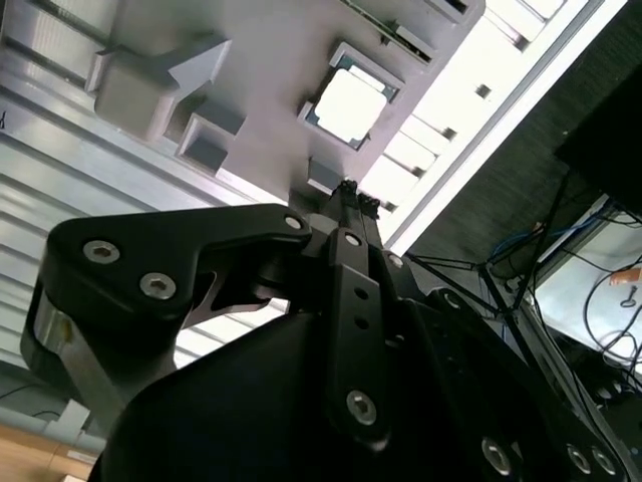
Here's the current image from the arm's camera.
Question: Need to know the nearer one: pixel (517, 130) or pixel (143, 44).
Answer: pixel (143, 44)

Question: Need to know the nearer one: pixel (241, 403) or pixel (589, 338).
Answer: pixel (241, 403)

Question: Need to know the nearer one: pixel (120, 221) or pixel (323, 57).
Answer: pixel (120, 221)

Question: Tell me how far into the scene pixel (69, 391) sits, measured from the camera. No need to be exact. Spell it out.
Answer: eight centimetres

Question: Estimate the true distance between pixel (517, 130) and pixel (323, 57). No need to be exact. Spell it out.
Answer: one hundred six centimetres

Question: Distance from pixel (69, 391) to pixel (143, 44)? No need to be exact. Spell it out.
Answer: twenty-eight centimetres

